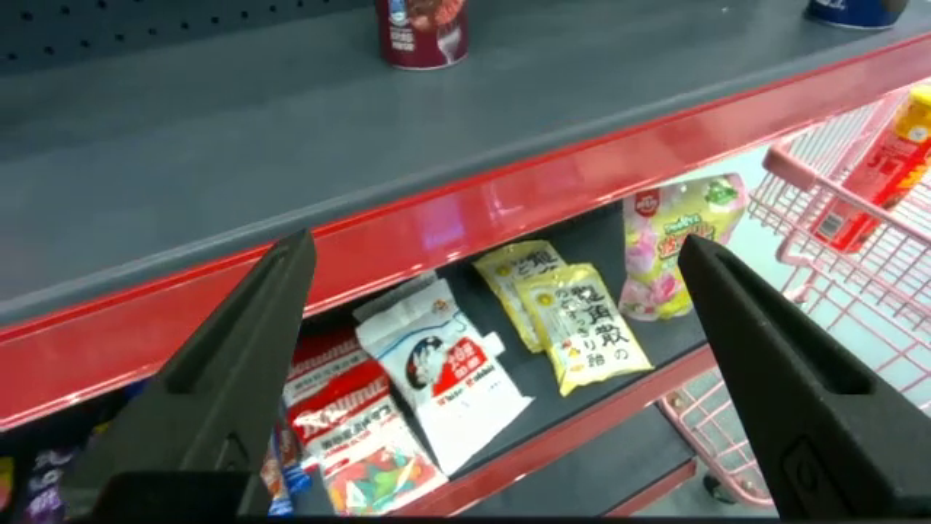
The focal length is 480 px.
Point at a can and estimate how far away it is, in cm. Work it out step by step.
Pixel: (422, 24)
Endpoints: (380, 34), (467, 34)
Apparent size = 467 - 380 = 87 px
Physical size ≈ 6.2 cm
Distance from the camera = focal length * physical size / apparent size = 480 * 6.2 / 87 = 34.2 cm
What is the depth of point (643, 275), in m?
0.632
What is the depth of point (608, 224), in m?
0.807
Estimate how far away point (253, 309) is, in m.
0.094
